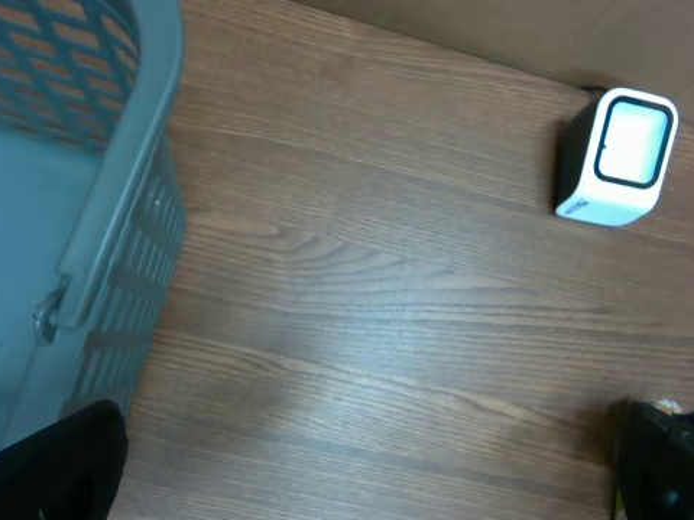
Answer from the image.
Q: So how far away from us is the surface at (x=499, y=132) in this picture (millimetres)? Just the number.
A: 523
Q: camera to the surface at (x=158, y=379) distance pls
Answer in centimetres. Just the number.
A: 43.5
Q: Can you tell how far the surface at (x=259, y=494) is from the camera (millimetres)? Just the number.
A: 428
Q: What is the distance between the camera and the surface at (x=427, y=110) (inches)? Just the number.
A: 20.4
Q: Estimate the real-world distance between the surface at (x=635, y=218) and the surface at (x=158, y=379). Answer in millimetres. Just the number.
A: 507
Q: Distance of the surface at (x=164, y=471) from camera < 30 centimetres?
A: no
